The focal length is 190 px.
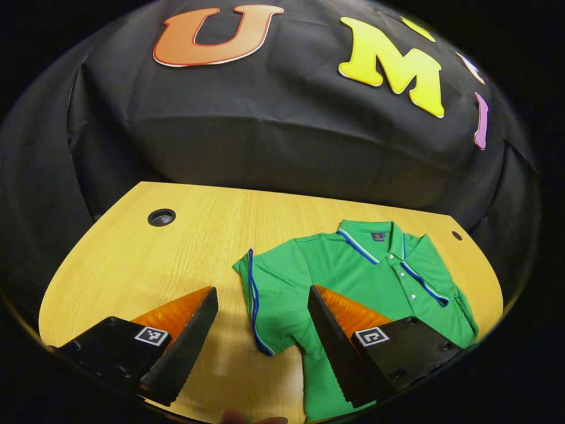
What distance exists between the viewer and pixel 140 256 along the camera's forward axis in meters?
0.193

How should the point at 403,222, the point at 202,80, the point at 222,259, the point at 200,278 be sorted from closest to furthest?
the point at 200,278
the point at 222,259
the point at 202,80
the point at 403,222

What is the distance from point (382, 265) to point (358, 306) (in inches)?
7.68

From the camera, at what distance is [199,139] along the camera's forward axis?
33.6 cm

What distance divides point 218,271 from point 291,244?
0.117m

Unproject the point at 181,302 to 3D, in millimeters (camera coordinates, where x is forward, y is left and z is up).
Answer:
(104, 69, -72)

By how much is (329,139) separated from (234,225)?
27.6 cm

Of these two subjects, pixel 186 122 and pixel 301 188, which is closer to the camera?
pixel 186 122

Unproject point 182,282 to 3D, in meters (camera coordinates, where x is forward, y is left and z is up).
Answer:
(0.179, 0.112, -0.091)

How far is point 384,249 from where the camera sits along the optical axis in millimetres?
300

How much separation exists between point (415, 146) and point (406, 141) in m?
0.038

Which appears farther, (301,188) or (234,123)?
(301,188)

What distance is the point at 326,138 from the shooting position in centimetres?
36.2

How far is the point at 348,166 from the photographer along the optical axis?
40.5cm

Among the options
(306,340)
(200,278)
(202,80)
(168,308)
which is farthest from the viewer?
(202,80)

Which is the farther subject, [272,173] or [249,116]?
[272,173]

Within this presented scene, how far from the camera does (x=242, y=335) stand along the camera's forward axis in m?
0.144

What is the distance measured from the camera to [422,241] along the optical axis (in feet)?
1.073

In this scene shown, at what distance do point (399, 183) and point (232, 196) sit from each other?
0.432 meters

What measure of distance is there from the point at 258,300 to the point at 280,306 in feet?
0.084

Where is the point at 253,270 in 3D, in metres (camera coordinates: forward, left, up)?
(0.218, 0.034, -0.081)

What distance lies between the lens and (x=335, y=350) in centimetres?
7.2

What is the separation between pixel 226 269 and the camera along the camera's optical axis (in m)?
0.213
